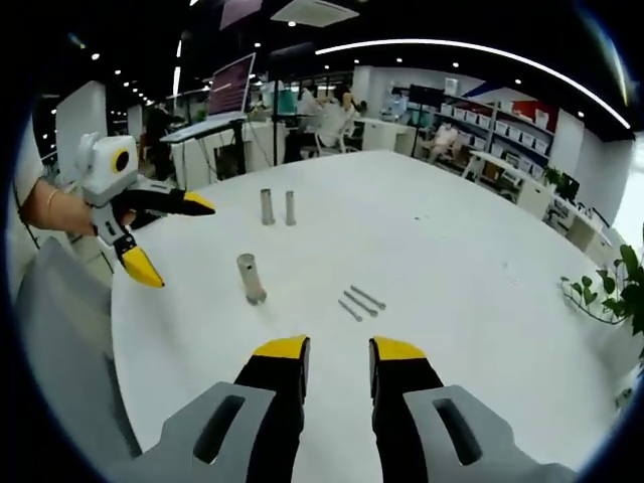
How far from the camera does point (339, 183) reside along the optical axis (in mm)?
558

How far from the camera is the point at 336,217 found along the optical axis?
0.411m

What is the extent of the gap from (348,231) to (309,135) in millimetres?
2118

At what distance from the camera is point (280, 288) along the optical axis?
0.853 feet

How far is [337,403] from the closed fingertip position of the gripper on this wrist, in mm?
85

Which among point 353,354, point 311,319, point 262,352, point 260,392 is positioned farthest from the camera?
point 311,319

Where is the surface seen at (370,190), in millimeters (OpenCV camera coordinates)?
(98, -141, 534)

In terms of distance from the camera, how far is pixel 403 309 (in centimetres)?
24.5

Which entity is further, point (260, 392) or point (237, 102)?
point (237, 102)

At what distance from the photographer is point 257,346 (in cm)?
19.2

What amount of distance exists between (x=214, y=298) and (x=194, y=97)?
18.458 ft

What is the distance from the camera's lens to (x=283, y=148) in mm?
2038

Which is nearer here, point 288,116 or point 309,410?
point 309,410

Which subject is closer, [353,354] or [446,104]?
[353,354]

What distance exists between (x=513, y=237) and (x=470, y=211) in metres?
0.151

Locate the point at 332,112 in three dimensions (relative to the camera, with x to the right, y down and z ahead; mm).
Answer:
(-6, -1439, 1989)

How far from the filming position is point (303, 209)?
1.401 feet

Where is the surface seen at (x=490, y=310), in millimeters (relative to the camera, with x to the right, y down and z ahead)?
(231, 96, 239)

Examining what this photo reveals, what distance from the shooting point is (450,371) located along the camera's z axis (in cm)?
17.4

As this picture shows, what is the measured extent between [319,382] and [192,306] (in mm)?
178

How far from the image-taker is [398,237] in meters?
0.371

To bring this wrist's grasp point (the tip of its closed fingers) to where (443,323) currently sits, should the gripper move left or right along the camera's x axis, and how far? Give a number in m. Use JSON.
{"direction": "right", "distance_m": 0.133}

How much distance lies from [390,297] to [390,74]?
6327 millimetres

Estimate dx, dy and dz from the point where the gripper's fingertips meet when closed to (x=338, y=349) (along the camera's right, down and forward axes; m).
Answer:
(0.002, 0.045, 0.075)

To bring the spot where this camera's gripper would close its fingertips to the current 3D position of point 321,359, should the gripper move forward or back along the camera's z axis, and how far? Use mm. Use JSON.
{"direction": "forward", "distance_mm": 64}

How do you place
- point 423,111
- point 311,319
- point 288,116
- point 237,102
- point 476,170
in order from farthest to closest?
point 476,170, point 423,111, point 288,116, point 237,102, point 311,319

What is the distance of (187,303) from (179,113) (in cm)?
513.9
